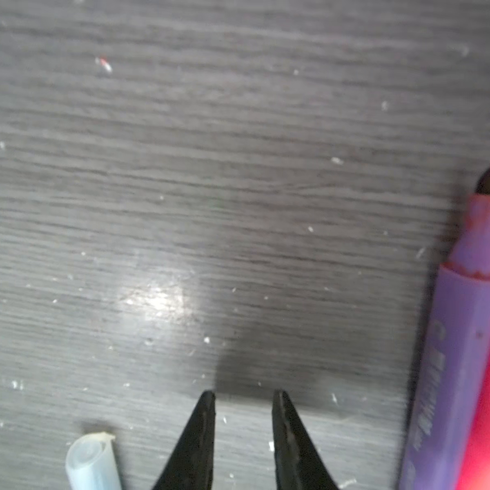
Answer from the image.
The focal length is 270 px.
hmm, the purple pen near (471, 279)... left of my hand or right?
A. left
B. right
B.
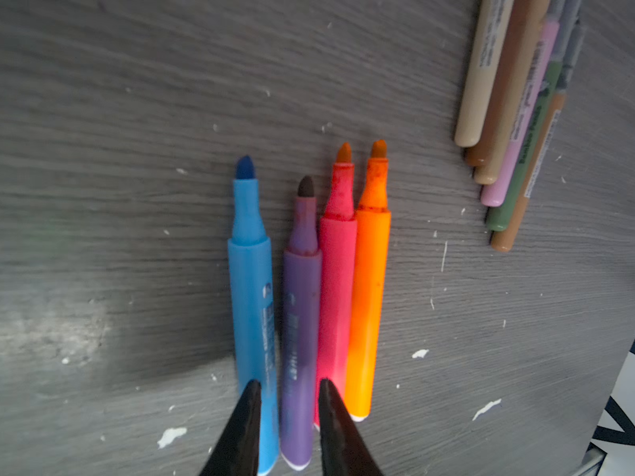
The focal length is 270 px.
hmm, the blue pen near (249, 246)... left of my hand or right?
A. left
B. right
A.
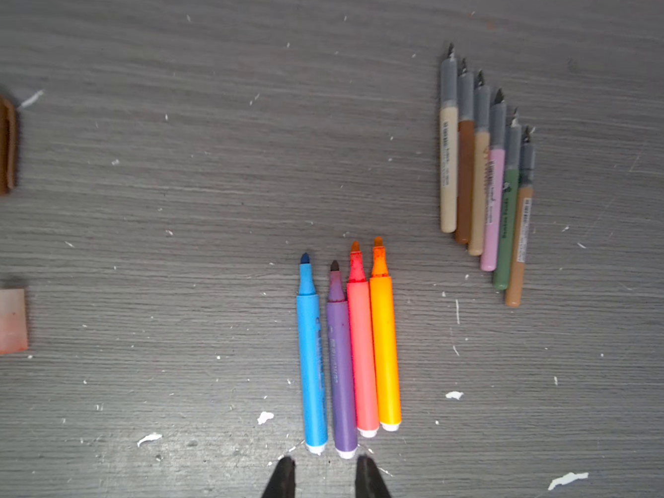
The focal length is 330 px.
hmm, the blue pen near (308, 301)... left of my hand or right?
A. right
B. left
B.
